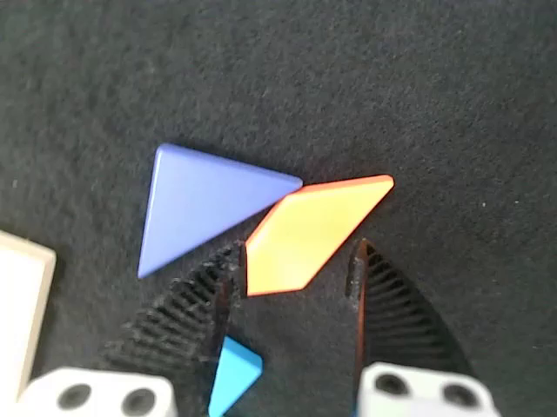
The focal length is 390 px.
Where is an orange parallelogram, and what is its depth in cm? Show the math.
Position in the image: (312, 231)
Opposite edges: (279, 201), (336, 251)
Size in pixels = sqrt((336 - 279)^2 + (251 - 201)^2) = 76 px
Actual size: about 2.8 cm
Depth = focal length * actual size / size in pixels = 390 * 2.8 / 76 = 14.4 cm
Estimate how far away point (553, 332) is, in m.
0.162
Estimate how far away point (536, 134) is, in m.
0.133
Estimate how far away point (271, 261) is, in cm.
14.0
